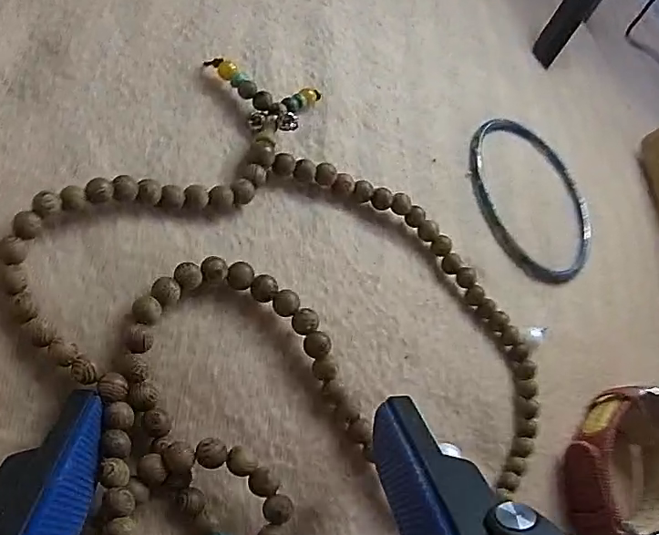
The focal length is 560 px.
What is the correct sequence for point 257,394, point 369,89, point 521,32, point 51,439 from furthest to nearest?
point 521,32 > point 369,89 > point 257,394 > point 51,439

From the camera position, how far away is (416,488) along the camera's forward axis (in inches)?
3.68

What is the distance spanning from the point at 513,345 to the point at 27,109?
0.532 ft

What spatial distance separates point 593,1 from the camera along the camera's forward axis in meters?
0.269

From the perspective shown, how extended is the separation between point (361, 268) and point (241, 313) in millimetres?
40

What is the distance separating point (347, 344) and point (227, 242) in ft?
0.136

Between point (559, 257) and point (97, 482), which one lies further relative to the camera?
point (559, 257)

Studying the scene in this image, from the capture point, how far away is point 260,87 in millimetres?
165

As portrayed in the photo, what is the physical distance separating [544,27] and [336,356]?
9.89 inches

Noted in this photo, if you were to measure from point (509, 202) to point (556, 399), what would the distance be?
7.6 cm

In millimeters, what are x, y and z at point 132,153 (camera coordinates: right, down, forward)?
(-50, -29, 135)

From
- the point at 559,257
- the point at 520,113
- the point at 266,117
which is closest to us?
the point at 266,117

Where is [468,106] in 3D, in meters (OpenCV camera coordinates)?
(0.059, -0.065, 0.220)

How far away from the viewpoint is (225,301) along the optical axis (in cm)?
13.4

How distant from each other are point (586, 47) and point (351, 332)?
0.304m

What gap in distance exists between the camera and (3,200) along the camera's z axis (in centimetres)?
11.3

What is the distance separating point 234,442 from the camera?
0.123 metres

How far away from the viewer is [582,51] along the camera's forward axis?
1.076 feet

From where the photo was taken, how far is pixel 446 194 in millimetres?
191

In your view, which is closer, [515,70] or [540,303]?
[540,303]

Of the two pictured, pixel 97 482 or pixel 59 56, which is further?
pixel 59 56

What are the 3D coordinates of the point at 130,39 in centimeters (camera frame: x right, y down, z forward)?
(-5.6, -6.7, 14.7)

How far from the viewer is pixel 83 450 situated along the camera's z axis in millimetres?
92
